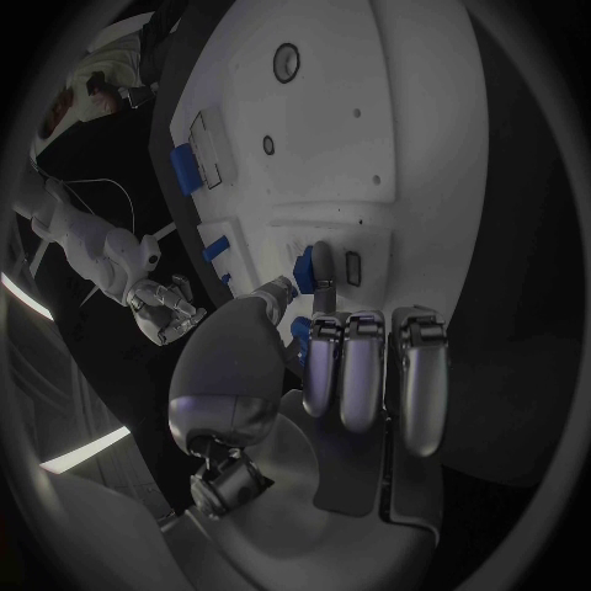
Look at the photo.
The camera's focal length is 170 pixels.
i need the depth for the spot at x=212, y=120
Answer in centimetres. Digits only.
Answer: 11.6
How far is the spot at x=361, y=187 away from the spot at x=250, y=222? Answer in centimetres. Digits only.
Answer: 13.5
Depth check: is the spot at x=277, y=244 in front of the spot at x=250, y=222 from the camera's point of view? (Y/N)
Answer: Y
From the viewpoint of this shot, is the spot at x=302, y=251 under 30 centimetres away? (Y/N)
Answer: Y
